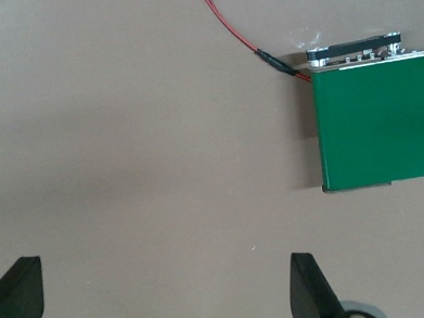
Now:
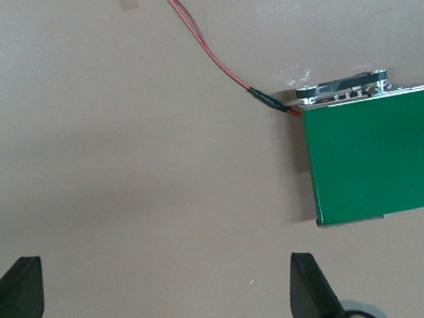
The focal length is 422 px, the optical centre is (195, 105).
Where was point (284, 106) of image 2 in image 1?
[293, 70]
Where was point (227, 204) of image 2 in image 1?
[231, 169]
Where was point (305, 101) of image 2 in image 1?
[315, 63]
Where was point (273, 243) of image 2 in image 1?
[277, 210]
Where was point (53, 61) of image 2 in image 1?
[53, 18]
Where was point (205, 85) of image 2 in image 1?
[211, 46]
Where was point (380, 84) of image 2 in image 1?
[393, 47]
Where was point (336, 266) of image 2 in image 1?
[340, 233]
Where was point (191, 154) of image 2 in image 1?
[195, 118]
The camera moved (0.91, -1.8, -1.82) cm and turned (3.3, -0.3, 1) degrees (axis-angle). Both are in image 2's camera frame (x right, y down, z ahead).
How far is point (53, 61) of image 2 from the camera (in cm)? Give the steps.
Same point in image 1: (53, 18)
Lens distortion: small
Without the rotation = (53, 18) rotated by (-3.3, 0.3, -1) degrees = (56, 46)
Disparity in y = 46 − 61 = -15 px
Pixels from centre = 46 − 105 = -59 px
Depth = (focal length × move down − pixels from centre × move ahead) / disparity = (422 × (-1.8) − (-59) × (-1.82)) / (-15) = (-759.6 − 107.38) / (-15) = -866.98 / (-15) = 57.8 cm
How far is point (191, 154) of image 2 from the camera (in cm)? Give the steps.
Same point in image 1: (195, 118)
Lens distortion: small
Without the rotation = (195, 118) rotated by (-3.3, 0.3, -1) degrees = (198, 142)
Disparity in y = 142 − 154 = -12 px
Pixels from centre = 142 − 105 = 37 px
Depth = (focal length × move down − pixels from centre × move ahead) / disparity = (422 × (-1.8) − 37 × (-1.82)) / (-12) = (-759.6 − (-67.34)) / (-12) = -692.26 / (-12) = 57.7 cm
